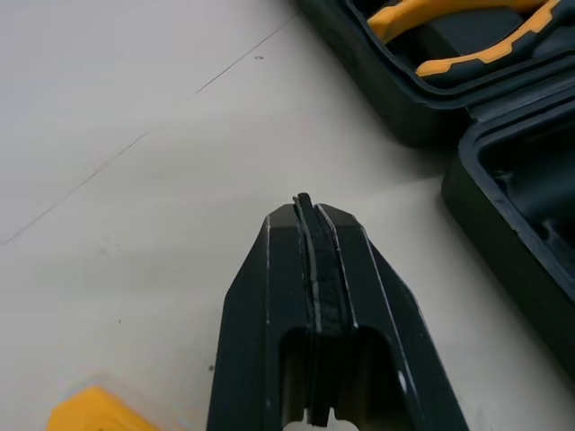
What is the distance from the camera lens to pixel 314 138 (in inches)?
5.19

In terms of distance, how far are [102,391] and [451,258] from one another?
10.8 cm

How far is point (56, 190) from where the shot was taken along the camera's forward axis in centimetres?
13.7

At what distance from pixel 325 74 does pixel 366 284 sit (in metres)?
0.112

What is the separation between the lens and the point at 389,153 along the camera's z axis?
12.7 cm

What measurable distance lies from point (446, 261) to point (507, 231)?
0.067 feet

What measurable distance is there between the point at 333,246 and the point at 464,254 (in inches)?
2.41

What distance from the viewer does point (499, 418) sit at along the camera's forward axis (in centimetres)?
8.6

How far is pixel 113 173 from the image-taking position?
13.8 centimetres

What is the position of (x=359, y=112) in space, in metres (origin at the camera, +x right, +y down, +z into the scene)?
(0.028, -0.040, 0.137)

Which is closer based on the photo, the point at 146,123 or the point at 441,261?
the point at 441,261

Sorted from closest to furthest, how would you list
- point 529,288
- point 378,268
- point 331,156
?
point 378,268 → point 529,288 → point 331,156

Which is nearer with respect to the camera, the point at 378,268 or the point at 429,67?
the point at 378,268

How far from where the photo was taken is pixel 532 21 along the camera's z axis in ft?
0.408

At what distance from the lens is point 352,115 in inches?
5.37

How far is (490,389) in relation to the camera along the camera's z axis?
0.090 meters

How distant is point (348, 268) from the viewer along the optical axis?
0.063m

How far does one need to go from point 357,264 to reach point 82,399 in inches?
3.37

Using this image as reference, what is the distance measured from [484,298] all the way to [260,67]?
12.2cm

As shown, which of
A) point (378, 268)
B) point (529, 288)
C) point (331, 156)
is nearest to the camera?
point (378, 268)

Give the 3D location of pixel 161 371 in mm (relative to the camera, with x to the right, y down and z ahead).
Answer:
(-36, 44, 99)

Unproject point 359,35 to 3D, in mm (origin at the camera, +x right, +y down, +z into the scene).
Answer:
(26, -64, 126)
